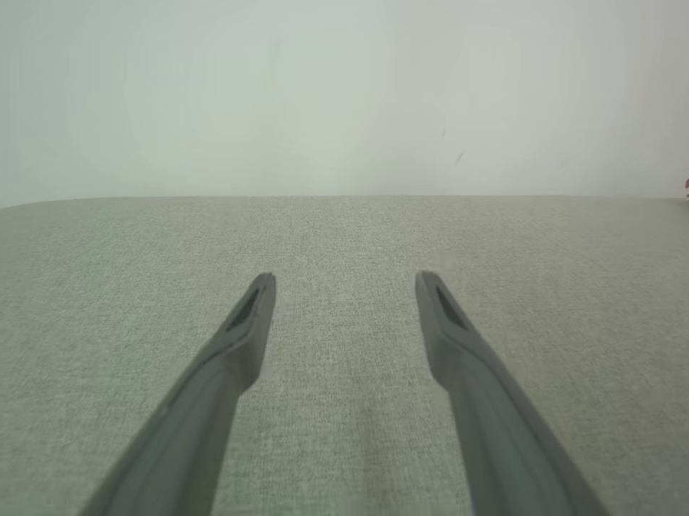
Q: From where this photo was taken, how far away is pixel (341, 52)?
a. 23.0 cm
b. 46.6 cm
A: b. 46.6 cm
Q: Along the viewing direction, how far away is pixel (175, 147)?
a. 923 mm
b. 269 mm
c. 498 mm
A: c. 498 mm
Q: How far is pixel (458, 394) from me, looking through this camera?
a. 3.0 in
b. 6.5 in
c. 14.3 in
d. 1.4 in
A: a. 3.0 in
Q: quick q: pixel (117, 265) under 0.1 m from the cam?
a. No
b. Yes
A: a. No
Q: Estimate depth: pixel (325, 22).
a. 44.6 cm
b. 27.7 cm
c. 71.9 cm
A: a. 44.6 cm
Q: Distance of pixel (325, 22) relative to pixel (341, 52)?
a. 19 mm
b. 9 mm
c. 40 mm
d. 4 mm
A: c. 40 mm
